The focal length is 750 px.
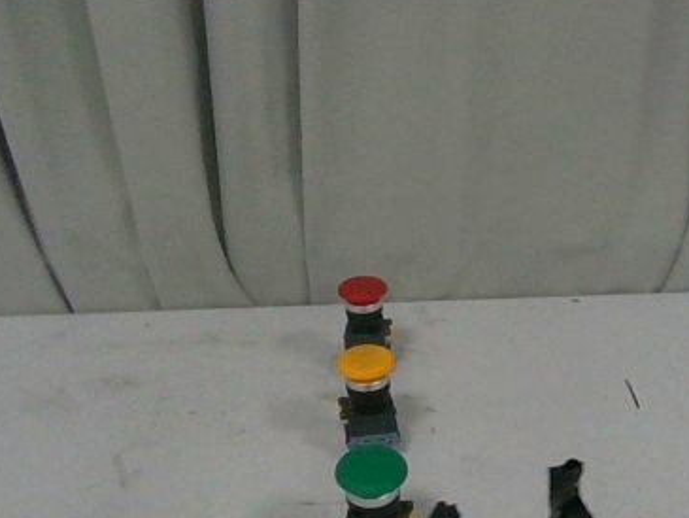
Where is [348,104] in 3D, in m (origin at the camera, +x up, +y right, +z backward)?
(0.121, 0.004, -0.618)

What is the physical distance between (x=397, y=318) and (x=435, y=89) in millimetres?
208

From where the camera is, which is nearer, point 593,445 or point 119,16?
point 593,445

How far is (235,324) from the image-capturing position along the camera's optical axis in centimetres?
70.8

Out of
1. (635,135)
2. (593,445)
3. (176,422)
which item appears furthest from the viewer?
(635,135)

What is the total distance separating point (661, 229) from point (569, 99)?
15.7 centimetres

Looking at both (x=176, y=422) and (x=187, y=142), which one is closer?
(x=176, y=422)

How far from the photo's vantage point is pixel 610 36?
585 mm

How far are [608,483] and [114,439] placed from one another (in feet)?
1.17

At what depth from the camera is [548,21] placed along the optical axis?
582mm

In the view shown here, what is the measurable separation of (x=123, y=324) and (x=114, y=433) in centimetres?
17.3

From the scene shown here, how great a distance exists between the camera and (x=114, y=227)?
692 mm

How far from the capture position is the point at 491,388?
1.911 feet

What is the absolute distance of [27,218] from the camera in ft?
2.30

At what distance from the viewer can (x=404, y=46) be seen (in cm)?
59.6

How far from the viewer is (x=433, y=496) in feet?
1.57

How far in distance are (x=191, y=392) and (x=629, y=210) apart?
0.41 m

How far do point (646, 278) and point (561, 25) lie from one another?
256 millimetres

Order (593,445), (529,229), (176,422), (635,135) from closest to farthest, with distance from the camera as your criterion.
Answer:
(593,445)
(176,422)
(635,135)
(529,229)

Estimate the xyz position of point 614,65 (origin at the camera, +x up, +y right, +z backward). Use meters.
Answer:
(0.152, 0.213, -0.594)

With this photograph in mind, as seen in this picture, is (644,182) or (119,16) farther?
(644,182)

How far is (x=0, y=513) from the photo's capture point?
0.50m

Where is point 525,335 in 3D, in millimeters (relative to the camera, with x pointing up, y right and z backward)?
(-67, 160, -651)
